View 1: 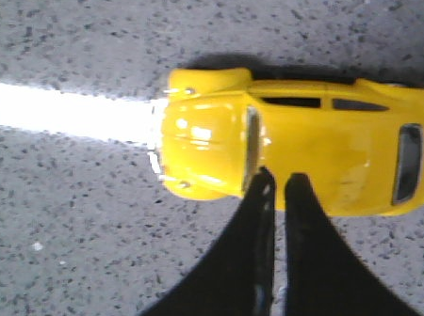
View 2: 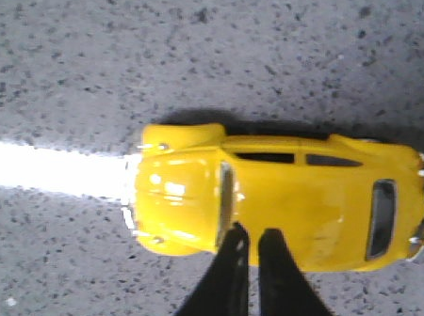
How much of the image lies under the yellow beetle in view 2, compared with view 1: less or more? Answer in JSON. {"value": "less"}
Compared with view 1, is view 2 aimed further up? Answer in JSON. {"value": "yes"}
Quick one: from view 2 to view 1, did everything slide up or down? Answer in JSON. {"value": "up"}
